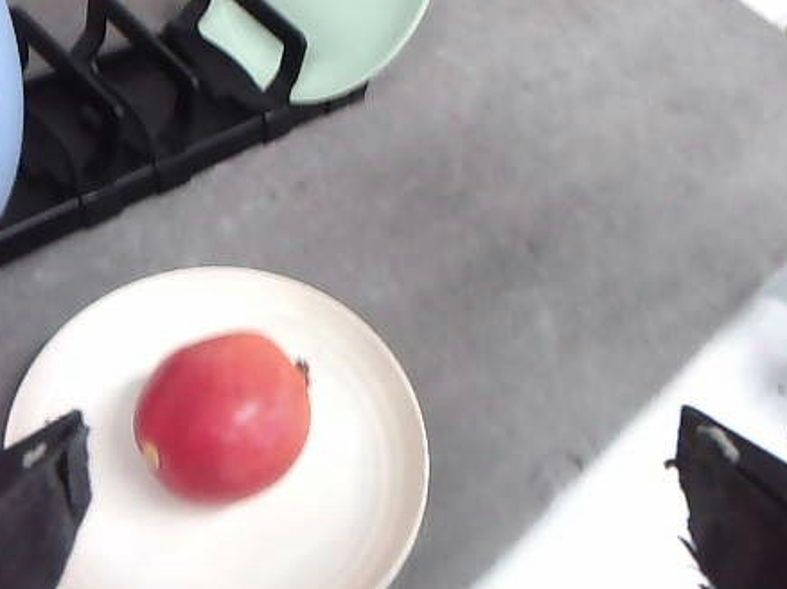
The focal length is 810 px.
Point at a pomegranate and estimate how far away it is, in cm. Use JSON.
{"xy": [223, 408], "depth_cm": 37.6}
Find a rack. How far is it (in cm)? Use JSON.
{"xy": [99, 105], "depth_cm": 46.4}
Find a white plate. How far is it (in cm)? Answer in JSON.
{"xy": [247, 580], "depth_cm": 38.4}
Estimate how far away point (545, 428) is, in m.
0.49
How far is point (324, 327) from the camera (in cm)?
47.1
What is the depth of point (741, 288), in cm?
61.3
